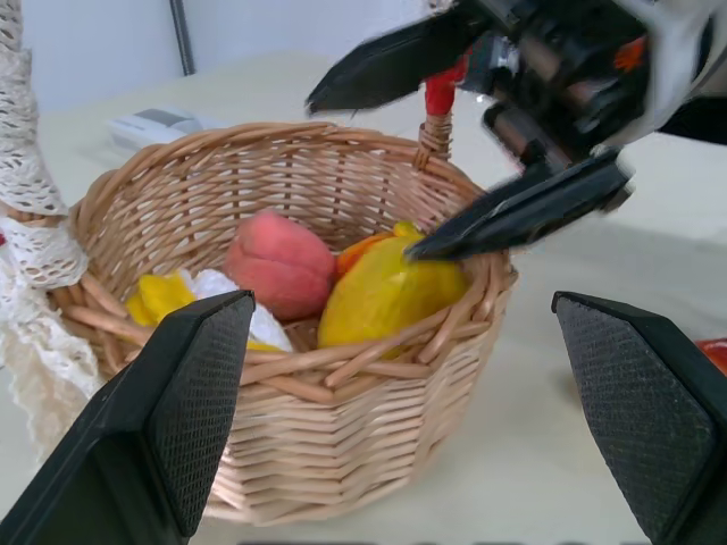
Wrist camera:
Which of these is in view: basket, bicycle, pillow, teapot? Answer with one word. Basket
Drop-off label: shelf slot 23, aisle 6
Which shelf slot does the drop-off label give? Shelf slot 23
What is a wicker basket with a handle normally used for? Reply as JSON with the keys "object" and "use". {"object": "wicker basket", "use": "holding and carrying things"}
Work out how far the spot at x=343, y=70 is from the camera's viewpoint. 7.2in.
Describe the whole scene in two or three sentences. A woven wicker basket sits on a pale tabletop and holds a pink peach, a large yellow item and a few other things. Dark gripper fingers frame the bottom corners of the view. Another gripper, partly blurred, reaches over the basket from the upper right.
